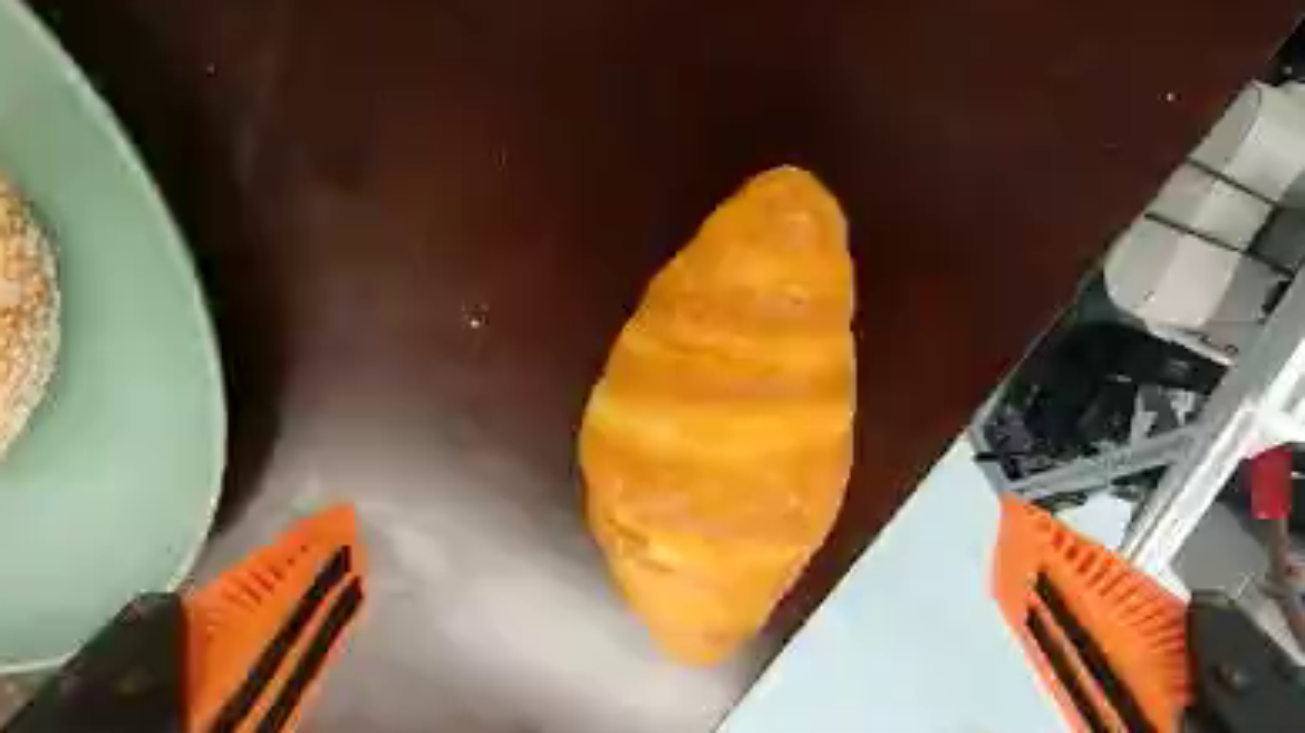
(1) Estimate the distance between the camera and the golden-orange croissant located at [721, 416]. (in cm) Reply in plain English.
Solution: It's 18.1 cm away.
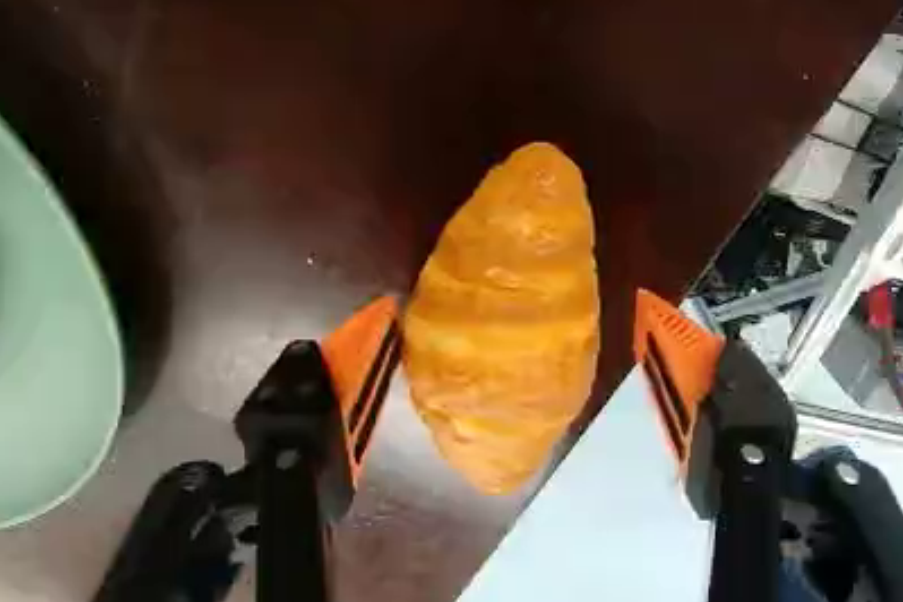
(2) Estimate the distance between the camera and the green plate. (in cm) Reply in plain English.
Solution: It's 21.8 cm away.
